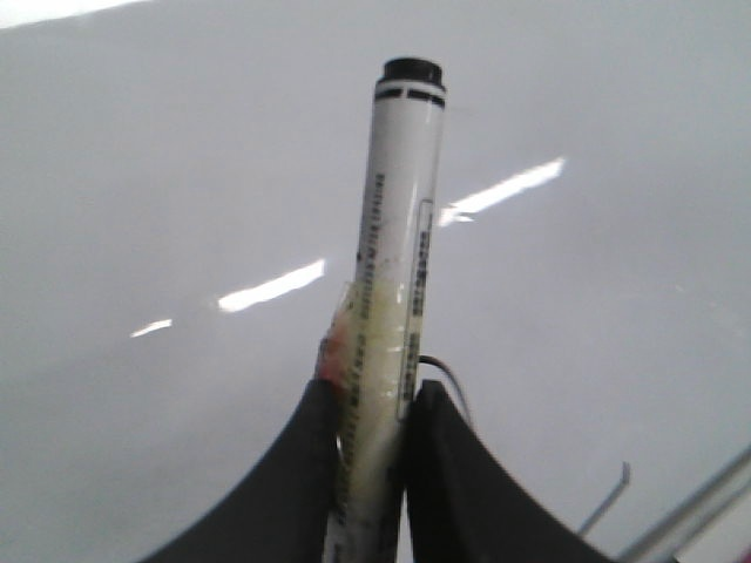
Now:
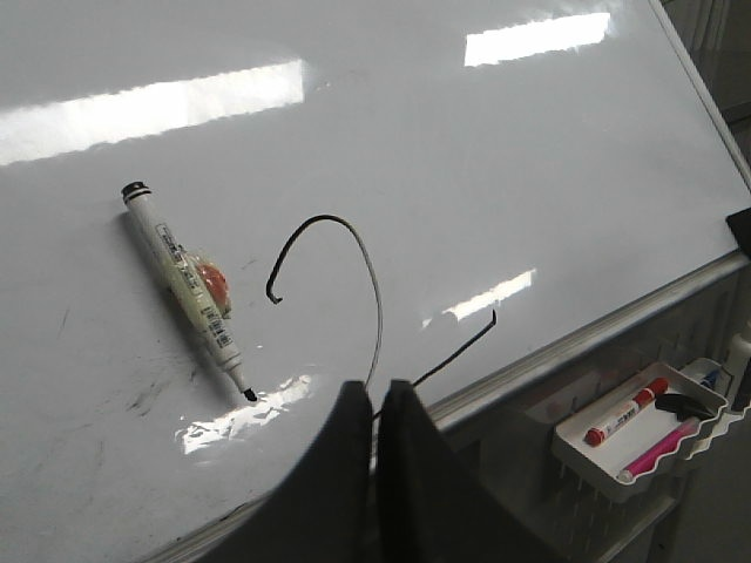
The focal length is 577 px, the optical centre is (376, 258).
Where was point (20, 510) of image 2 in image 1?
out of view
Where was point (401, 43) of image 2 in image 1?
[538, 68]
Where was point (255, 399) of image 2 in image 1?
out of view
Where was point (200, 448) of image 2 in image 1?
out of view
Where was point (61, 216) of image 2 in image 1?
[11, 445]
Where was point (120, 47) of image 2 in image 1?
[104, 126]
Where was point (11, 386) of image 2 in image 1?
out of view
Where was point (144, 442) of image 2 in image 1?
out of view
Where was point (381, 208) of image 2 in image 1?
[489, 345]
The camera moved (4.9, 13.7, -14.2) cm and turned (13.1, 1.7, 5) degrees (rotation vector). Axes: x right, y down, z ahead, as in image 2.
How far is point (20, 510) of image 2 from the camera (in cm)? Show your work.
Match in image 1: out of view, so can't triangulate
Depth by eye: about 27.0 cm
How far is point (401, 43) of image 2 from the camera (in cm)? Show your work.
Match in image 1: (538, 68)
Lens distortion: small
With the camera's turn undone = (538, 68) rotated by (-13.1, -1.7, -5) degrees = (502, 195)
Shift in y = 195 - 43 = 152 px
Pixels from centre = 195 - 258 = -63 px
Depth = (focal length * move down - pixels from centre * move ahead) / shift = (577 * 13.7 - (-63) * (-14.2)) / 152 = (7904.9 - 894.6) / 152 = 7010.3 / 152 = 46.1 cm
